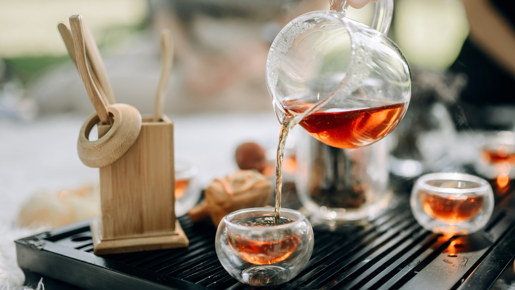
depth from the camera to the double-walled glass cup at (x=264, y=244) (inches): 15.5
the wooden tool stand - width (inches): 2.2
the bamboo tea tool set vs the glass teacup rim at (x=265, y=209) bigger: bamboo tea tool set
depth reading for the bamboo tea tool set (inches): 18.4
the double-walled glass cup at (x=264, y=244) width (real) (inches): 2.4
